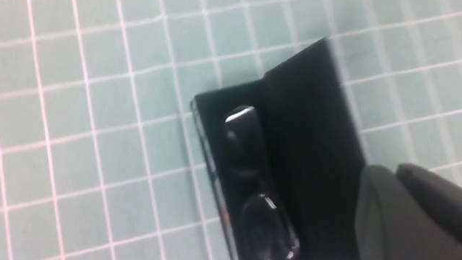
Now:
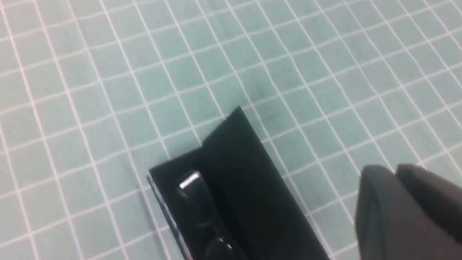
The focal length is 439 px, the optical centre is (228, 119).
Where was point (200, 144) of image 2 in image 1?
[260, 76]
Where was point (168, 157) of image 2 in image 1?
[220, 84]
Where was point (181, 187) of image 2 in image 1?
[229, 122]
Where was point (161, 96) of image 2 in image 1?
[225, 5]
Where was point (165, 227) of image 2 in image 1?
[202, 165]
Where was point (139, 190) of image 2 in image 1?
[178, 116]
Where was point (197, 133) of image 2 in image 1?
[260, 60]
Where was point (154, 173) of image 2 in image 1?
[199, 100]
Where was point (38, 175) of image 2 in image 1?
[66, 75]
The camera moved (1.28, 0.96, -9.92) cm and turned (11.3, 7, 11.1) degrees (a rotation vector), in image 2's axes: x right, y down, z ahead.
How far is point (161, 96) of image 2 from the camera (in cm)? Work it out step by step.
Same point in image 1: (225, 5)
Lens distortion: small
Corrected for the turn = (225, 5) rotated by (-11.3, -7, -11.1) degrees = (159, 101)
Parallax in y = 101 - 96 = 5 px, too small to triangulate
Depth by eye ≈ 53.6 cm
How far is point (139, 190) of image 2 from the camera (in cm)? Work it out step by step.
Same point in image 1: (178, 116)
Lens distortion: small
Corrected for the turn = (178, 116) rotated by (-11.3, -7, -11.1) degrees = (130, 220)
Parallax in y = 220 - 190 = 30 px
Pixels from centre = 220 - 119 = 101 px
Depth = (focal length * move down - pixels from centre * move ahead) / parallax = (439 * 0.96 - 101 * (-9.92)) / 30 = (421.44 - (-1001.92)) / 30 = 1423.36 / 30 = 47.4 cm
